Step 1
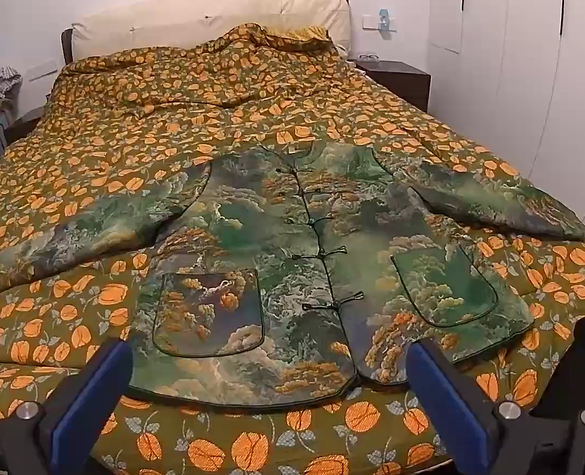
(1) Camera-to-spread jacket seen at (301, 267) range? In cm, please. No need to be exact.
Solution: 49 cm.
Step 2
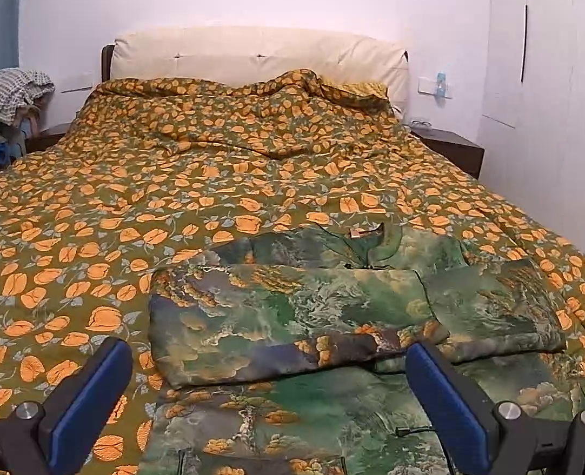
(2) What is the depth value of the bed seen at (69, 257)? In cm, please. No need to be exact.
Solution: 48 cm.
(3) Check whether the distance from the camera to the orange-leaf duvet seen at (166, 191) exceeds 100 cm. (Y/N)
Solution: N.
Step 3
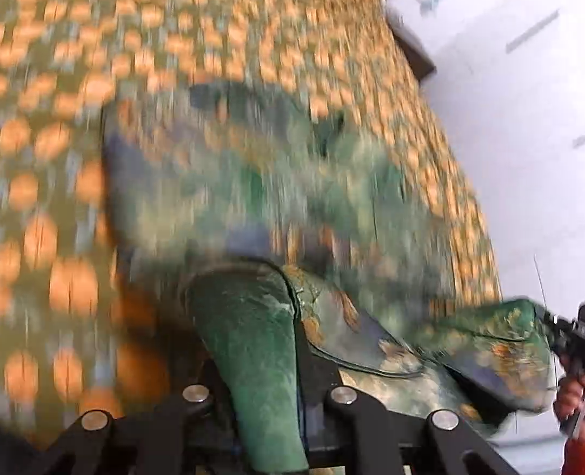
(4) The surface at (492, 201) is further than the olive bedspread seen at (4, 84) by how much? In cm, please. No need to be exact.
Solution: 130 cm.
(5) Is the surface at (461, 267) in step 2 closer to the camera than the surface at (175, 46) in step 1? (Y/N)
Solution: Y.
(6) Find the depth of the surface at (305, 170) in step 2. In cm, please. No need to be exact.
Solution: 100 cm.
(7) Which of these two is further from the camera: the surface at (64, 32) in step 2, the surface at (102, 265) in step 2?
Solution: The surface at (64, 32) in step 2.
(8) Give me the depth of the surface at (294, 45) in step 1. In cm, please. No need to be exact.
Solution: 153 cm.
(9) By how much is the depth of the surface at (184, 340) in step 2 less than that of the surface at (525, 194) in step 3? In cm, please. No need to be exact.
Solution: 105 cm.
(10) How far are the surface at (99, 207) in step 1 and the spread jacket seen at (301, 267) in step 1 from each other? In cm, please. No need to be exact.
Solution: 44 cm.
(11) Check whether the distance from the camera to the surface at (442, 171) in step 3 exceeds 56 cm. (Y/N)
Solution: Y.
